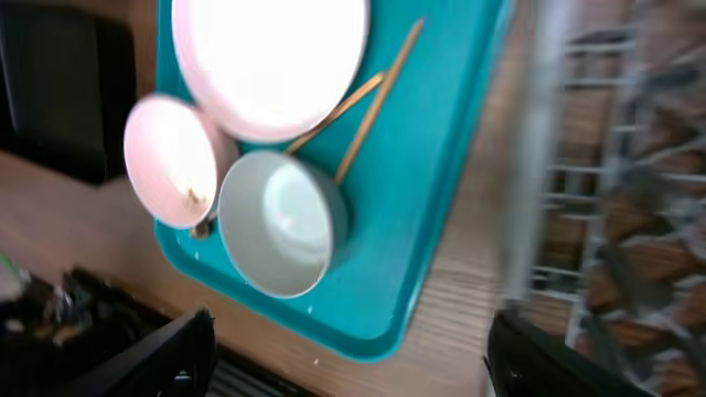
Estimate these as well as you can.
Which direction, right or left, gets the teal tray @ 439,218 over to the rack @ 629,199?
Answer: right
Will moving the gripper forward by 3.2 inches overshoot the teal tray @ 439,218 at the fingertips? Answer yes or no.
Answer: no
